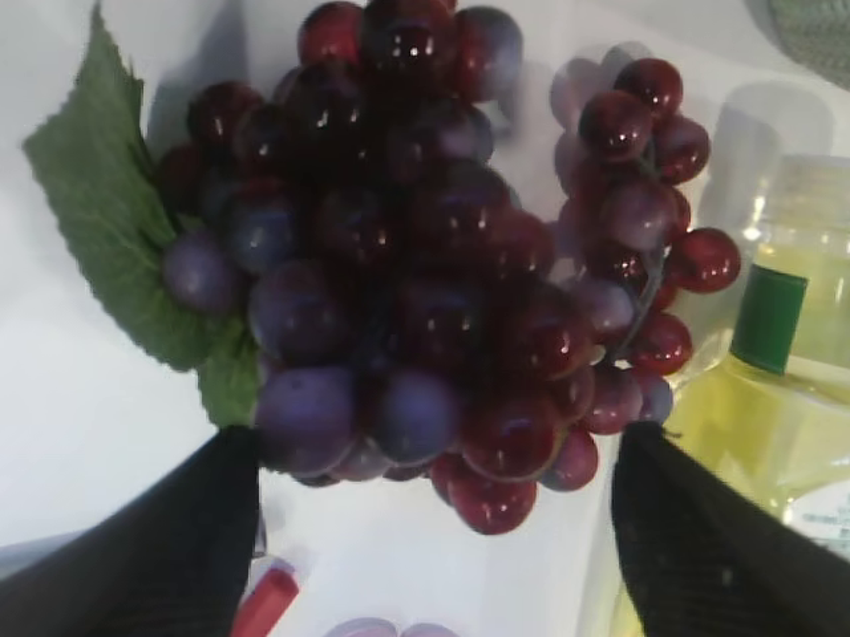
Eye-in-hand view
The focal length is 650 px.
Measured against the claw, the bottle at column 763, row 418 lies right.
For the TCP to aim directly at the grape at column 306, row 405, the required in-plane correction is 2.2 centimeters to the left and 1.7 centimeters up.
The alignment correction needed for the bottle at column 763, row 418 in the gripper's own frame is 8.7 centimeters to the right and 2.1 centimeters down.
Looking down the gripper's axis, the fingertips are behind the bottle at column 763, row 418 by 5.2 centimeters.
